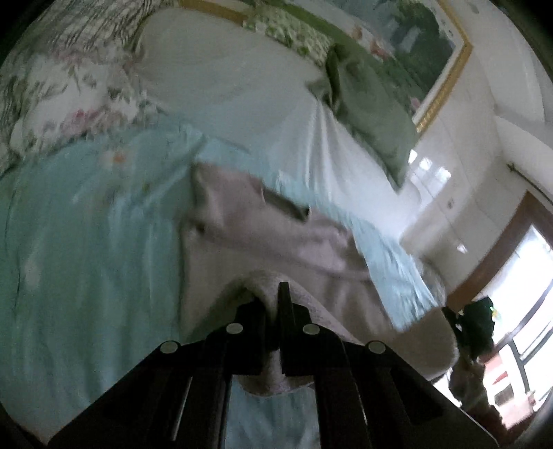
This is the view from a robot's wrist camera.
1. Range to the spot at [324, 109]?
Around 0.601 m
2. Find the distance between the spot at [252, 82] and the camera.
Around 0.507 m
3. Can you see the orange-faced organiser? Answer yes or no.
No
